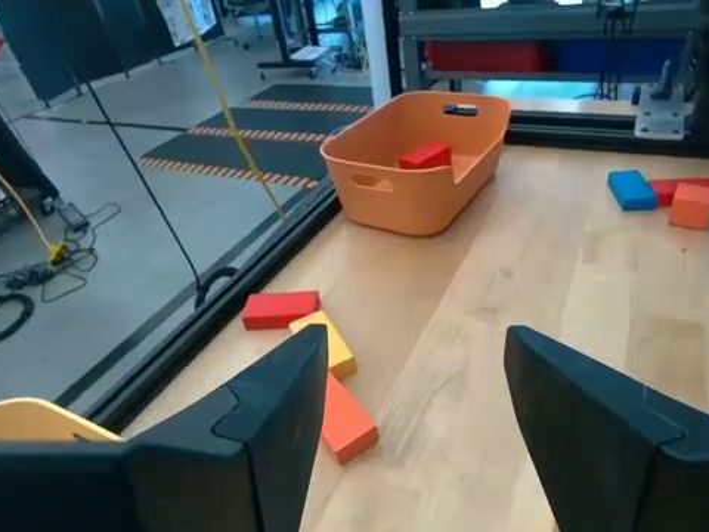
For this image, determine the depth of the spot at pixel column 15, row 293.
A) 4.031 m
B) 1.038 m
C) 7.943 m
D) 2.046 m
D
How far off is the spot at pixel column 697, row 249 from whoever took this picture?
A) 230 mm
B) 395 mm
B
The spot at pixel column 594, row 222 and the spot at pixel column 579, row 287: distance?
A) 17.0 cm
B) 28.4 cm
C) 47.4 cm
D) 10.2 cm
D
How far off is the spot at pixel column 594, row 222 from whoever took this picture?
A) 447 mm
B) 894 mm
A
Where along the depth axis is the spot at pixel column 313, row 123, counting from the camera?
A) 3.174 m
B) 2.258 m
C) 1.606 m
A
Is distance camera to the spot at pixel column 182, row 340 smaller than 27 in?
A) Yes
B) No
A
